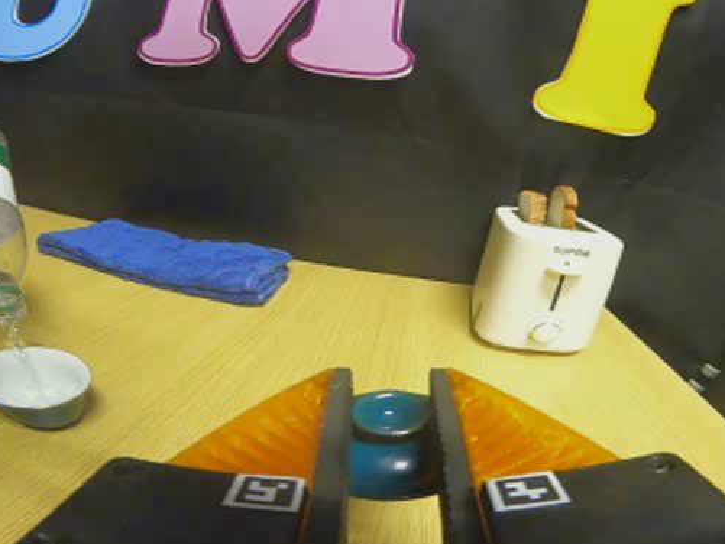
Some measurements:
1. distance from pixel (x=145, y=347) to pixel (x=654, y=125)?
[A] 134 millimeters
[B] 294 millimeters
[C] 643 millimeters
[C]
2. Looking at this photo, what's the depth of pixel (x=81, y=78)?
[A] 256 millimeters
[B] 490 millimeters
[B]
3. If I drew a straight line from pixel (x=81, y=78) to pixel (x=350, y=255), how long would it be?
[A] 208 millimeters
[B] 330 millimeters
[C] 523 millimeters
[C]
